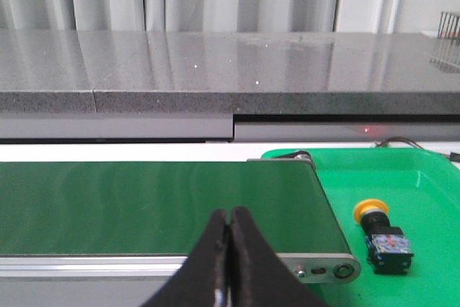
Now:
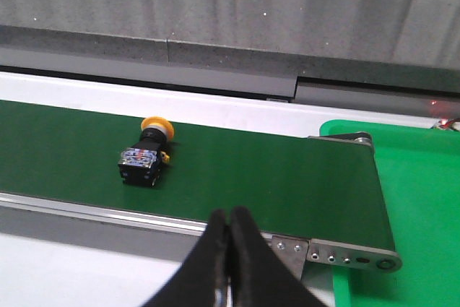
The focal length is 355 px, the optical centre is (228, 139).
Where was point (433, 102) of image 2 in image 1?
[366, 128]
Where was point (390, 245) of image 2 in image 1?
[345, 249]
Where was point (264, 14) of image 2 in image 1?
[195, 66]
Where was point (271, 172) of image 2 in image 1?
[209, 195]
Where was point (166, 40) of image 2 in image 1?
[92, 91]
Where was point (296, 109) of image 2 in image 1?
[236, 149]
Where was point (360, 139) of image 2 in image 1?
[300, 156]
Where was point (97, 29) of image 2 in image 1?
[15, 88]
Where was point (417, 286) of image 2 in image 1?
[386, 302]
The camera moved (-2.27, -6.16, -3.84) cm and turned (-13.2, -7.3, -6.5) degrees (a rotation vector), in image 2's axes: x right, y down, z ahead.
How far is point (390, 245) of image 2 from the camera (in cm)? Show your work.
Same point in image 1: (345, 249)
Lens distortion: small
With the camera's turn undone = (345, 249) rotated by (13.2, 7.3, 6.5) degrees = (382, 182)
Shift in y = 182 - 245 = -63 px
Pixels from centre = 182 - 139 = 43 px
Depth = (focal length · move down - pixels from centre · move ahead) / shift = (355 · (-6.16) - 43 · (-3.84)) / (-63) = (-2186.8 - (-165.12)) / (-63) = -2021.68 / (-63) = 32.1 cm
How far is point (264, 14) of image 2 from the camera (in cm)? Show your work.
Same point in image 1: (195, 66)
Lens distortion: small
With the camera's turn undone = (195, 66) rotated by (13.2, 7.3, 6.5) degrees = (254, -26)
Shift in y = -26 - 14 = -40 px
Pixels from centre = -26 - 139 = -165 px
Depth = (focal length · move down - pixels from centre · move ahead) / shift = (355 · (-6.16) - (-165) · (-3.84)) / (-40) = (-2186.8 - 633.6) / (-40) = -2820.4 / (-40) = 70.5 cm
